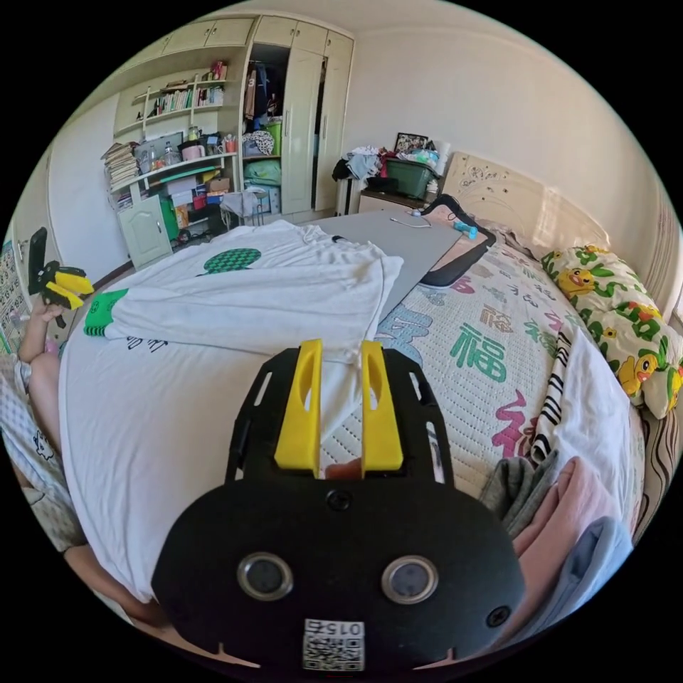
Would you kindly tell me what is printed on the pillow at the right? It has yellow ducks and green leaf-like shapes on a pale background.
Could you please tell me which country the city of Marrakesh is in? Marrakesh is in Morocco.
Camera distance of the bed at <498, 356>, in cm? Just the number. 25.7
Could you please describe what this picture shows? A hand-held gripper with yellow jaws is held over a white shirt laid on a board in a bedroom, with a bed, folded clothes, shelves and a wardrobe around it.
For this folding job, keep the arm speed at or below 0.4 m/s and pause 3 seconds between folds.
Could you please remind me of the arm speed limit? 0.4 m/s
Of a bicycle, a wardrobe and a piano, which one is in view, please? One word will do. Wardrobe
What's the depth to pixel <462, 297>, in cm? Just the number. 36.6
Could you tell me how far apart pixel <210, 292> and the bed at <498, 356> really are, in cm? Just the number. 46.5
